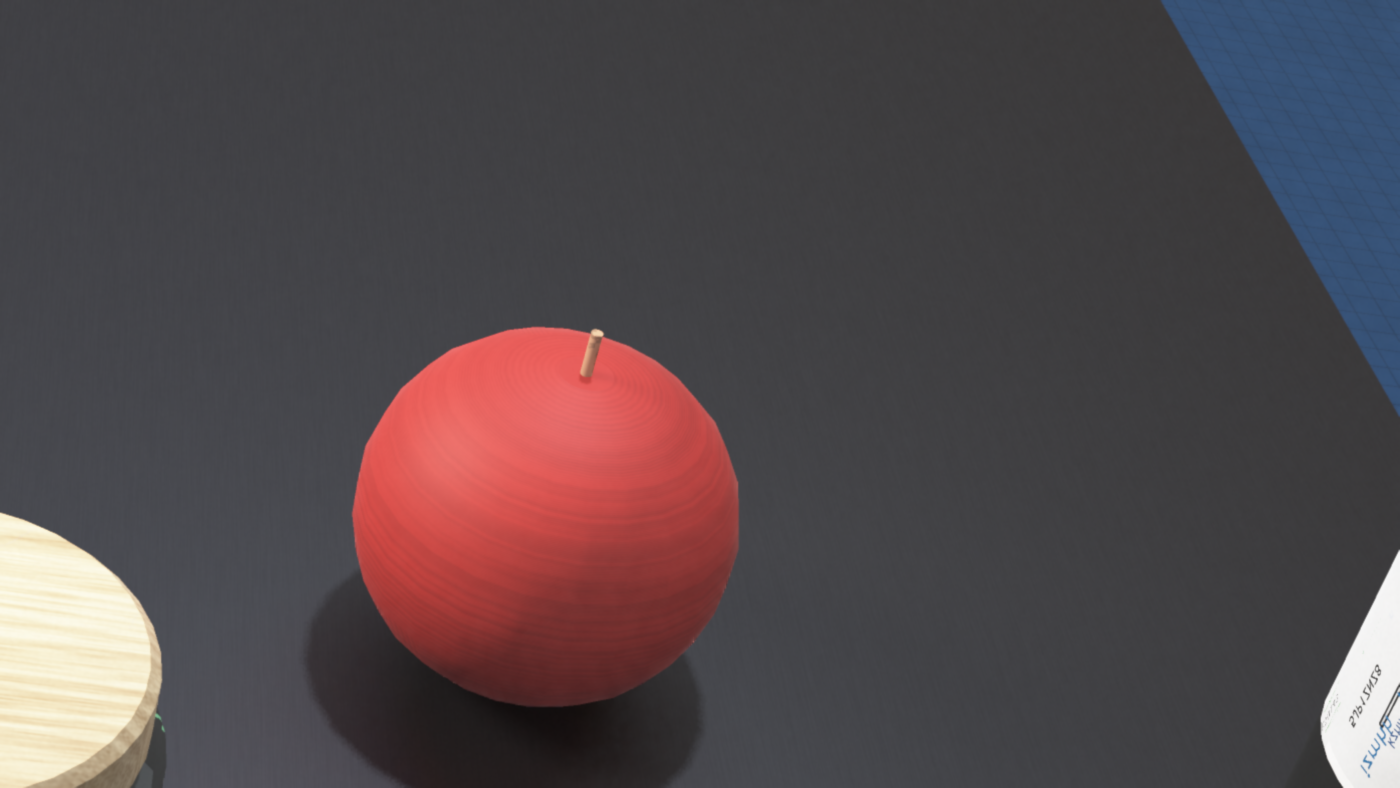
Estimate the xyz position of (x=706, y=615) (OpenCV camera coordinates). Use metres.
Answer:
(0.001, 0.046, 0.583)

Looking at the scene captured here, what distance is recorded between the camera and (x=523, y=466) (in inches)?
21.84

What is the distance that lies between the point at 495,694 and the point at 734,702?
0.212 feet

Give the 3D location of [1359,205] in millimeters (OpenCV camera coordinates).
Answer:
(702, -201, 2977)

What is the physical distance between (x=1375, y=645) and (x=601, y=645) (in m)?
0.159

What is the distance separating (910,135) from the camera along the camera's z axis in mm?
858

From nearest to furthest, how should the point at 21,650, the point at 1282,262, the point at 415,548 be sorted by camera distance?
the point at 21,650 < the point at 415,548 < the point at 1282,262

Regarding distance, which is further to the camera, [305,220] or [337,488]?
[305,220]

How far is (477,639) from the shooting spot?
56.2 cm

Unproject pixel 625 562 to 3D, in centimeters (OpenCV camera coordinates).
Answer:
(-1.5, 3.4, 55.7)

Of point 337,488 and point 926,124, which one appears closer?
point 337,488

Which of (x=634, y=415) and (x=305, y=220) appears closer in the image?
(x=634, y=415)

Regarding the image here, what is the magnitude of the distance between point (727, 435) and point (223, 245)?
138mm

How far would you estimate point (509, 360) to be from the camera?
0.573 m

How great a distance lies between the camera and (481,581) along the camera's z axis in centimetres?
55.6

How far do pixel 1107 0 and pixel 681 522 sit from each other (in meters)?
0.468

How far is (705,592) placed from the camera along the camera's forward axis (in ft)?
1.888

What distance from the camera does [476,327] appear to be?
2.342ft

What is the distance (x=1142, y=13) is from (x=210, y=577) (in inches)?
18.99

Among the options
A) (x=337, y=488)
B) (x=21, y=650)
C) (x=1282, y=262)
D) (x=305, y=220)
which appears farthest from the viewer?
(x=1282, y=262)

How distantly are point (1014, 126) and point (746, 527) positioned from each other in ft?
0.835

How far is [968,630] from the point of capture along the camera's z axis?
66.1 centimetres

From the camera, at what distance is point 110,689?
435mm
